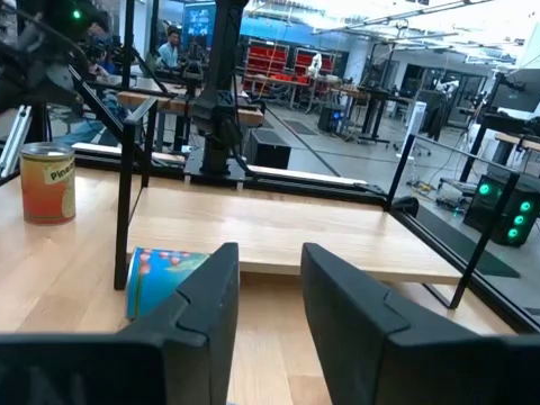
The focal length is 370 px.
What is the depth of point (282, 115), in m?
4.117
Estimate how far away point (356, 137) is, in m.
4.029
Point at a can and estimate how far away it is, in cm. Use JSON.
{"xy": [45, 156], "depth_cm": 45.8}
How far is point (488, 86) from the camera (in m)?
3.667
